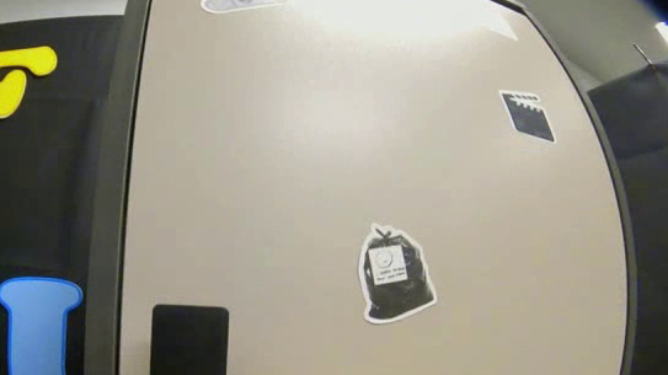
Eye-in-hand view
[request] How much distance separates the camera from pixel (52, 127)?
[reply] 22.0 inches
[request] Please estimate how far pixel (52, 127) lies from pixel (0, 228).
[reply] 8.8 inches
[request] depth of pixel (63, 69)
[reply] 23.9 inches
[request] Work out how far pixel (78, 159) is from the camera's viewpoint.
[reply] 21.8 inches
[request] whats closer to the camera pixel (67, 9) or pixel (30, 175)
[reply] pixel (30, 175)
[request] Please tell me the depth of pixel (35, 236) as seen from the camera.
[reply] 19.1 inches
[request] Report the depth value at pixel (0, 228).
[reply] 18.4 inches
